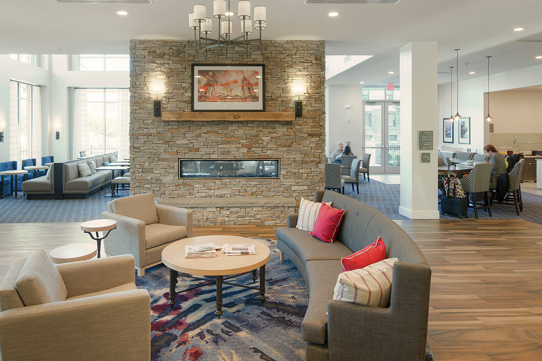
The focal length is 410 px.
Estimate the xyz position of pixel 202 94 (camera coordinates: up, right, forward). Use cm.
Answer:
(144, -116, 667)

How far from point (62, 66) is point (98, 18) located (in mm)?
9900

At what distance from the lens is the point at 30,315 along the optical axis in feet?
6.73

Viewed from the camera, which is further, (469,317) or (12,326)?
(469,317)

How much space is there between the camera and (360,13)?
17.5 feet

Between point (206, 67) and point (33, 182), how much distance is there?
221 inches

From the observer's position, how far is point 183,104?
264 inches

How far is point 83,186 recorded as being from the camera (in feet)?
30.9

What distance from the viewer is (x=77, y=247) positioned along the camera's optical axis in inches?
138

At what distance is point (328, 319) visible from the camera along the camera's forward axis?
2.40m

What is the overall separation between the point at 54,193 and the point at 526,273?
30.4 ft

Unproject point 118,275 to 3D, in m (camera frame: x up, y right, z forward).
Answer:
(-0.70, -1.13, 2.94)

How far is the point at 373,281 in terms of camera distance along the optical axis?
7.94 ft

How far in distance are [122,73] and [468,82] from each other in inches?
440

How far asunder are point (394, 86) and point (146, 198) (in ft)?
39.4

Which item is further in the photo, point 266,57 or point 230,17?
point 266,57

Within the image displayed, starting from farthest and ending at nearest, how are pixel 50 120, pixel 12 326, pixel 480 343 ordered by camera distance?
pixel 50 120, pixel 480 343, pixel 12 326

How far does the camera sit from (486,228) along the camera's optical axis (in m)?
6.85

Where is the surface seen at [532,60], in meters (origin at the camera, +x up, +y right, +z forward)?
(2.69, 5.80, 9.56)

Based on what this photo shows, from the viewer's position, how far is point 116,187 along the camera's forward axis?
1080 cm

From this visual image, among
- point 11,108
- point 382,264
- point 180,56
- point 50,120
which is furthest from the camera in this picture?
point 50,120

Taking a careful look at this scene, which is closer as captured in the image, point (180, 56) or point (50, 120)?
point (180, 56)

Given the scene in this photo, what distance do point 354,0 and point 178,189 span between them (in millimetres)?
3979
